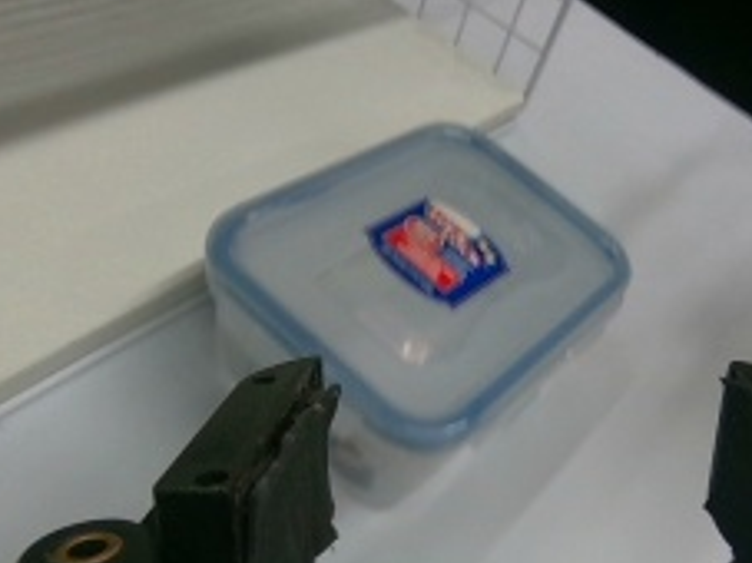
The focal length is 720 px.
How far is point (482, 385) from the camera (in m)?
0.192
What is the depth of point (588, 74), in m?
0.431
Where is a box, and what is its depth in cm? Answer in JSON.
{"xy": [415, 266], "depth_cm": 20.8}
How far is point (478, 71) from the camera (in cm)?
35.8
